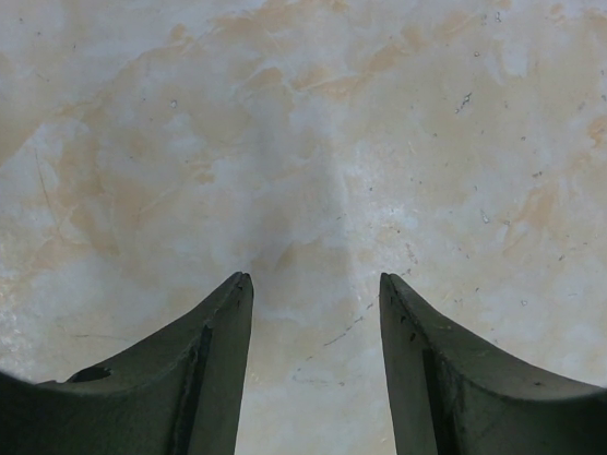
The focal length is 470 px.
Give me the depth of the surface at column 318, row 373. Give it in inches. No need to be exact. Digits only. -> 8
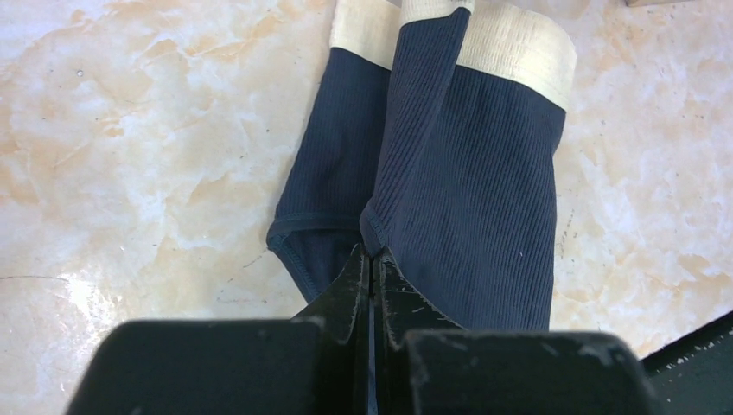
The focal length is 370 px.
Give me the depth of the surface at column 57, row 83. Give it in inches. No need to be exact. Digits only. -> 6
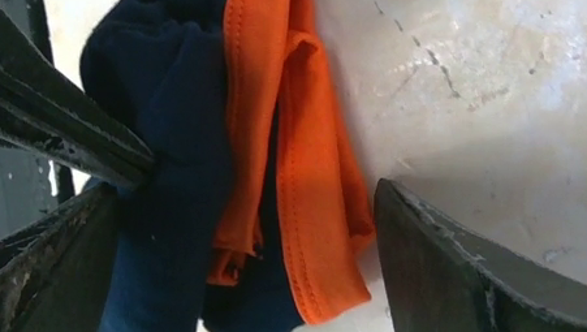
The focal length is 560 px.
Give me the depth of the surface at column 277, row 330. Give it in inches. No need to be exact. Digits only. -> 6
